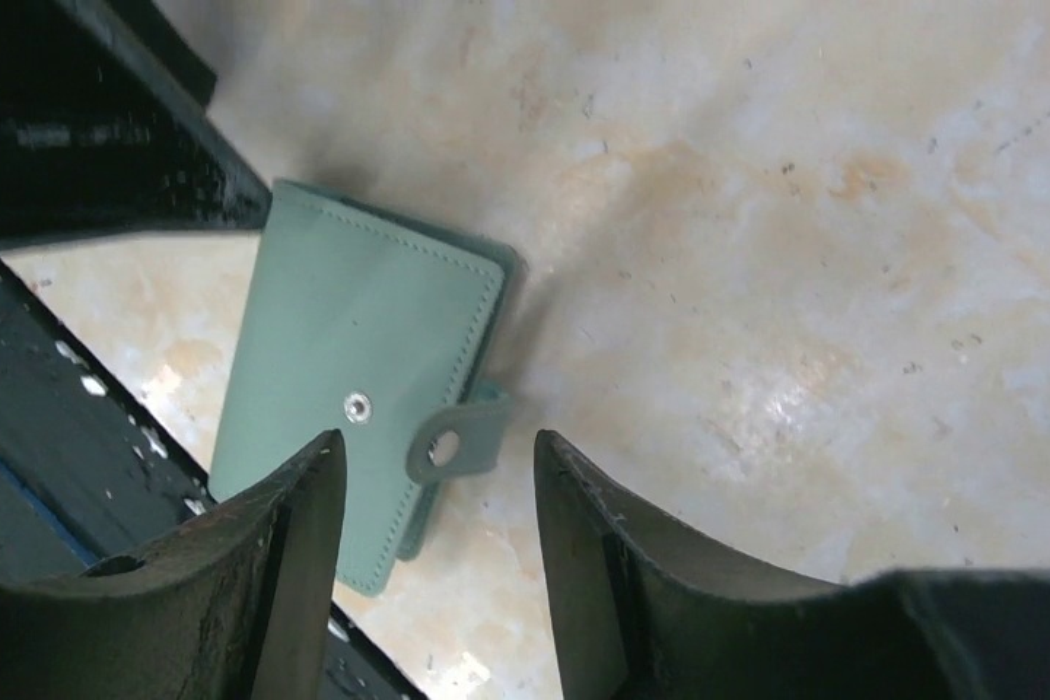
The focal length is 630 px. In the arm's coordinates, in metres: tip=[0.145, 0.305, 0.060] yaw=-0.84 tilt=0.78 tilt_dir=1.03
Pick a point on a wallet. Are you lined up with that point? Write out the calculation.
Wallet: pixel (376, 285)
Spot straight below the gripper: (458, 425)
Offset right in the image: about -0.028 m
Offset up in the image: about 0.036 m
Image right, in the arm's axes = (cos(yaw), sin(yaw)) = (cos(-0.84), sin(-0.84)) = (0.667, -0.745)
Image up, in the arm's axes = (-sin(yaw), cos(yaw)) = (0.745, 0.667)
Move = offset right * image right + offset up * image up = -0.028 * (0.667, -0.745) + 0.036 * (0.745, 0.667) = (0.008, 0.045) m
Target = tip + move = (0.145, 0.305) + (0.008, 0.045) = (0.153, 0.350) m
Distance to move = sqrt(0.008^2 + 0.045^2) = 0.046 m
Lined up (within 0.02 m)? 0.046 >= 0.02, so no
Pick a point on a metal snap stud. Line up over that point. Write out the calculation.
Metal snap stud: pixel (355, 401)
Spot straight below the gripper: (458, 425)
Offset right in the image: about -0.035 m
Offset up in the image: about 0.001 m
Image right, in the arm's axes = (cos(yaw), sin(yaw)) = (cos(-0.84), sin(-0.84)) = (0.667, -0.745)
Image up, in the arm's axes = (-sin(yaw), cos(yaw)) = (0.745, 0.667)
Move = offset right * image right + offset up * image up = -0.035 * (0.667, -0.745) + 0.001 * (0.745, 0.667) = (-0.023, 0.027) m
Target = tip + move = (0.145, 0.305) + (-0.023, 0.027) = (0.122, 0.332) m
Distance to move = sqrt((-0.023)^2 + 0.027^2) = 0.035 m
Lined up already (within 0.02 m)? 0.035 >= 0.02, so no
